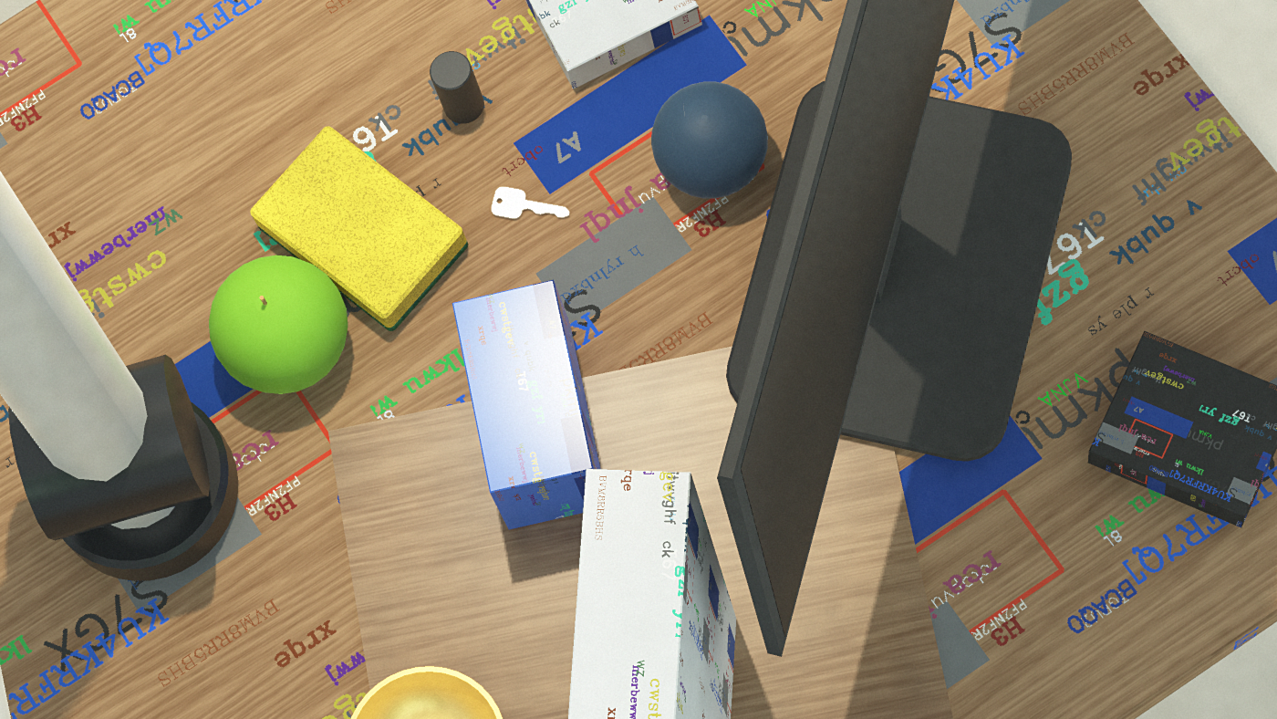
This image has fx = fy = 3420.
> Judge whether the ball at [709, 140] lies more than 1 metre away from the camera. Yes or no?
yes
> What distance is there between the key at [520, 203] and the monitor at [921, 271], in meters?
0.25 metres
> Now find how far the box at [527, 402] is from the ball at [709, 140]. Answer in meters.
0.20 metres
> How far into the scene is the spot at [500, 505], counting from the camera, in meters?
1.98 metres
